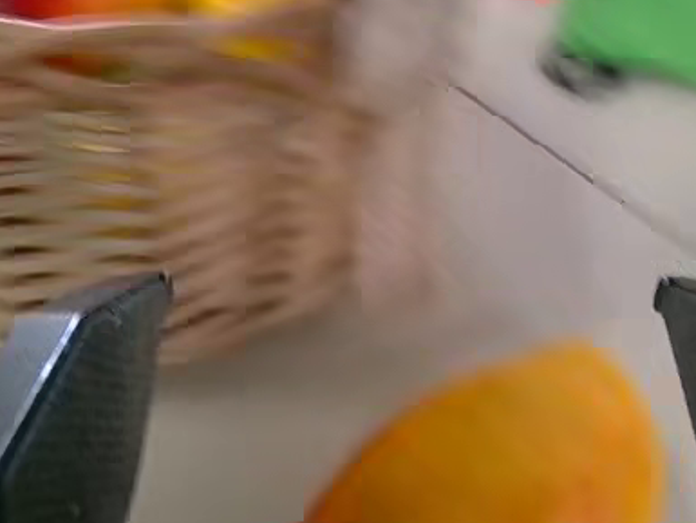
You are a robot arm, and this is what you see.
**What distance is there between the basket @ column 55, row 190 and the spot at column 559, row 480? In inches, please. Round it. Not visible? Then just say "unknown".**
about 5 in

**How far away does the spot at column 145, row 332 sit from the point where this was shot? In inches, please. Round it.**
about 4 in

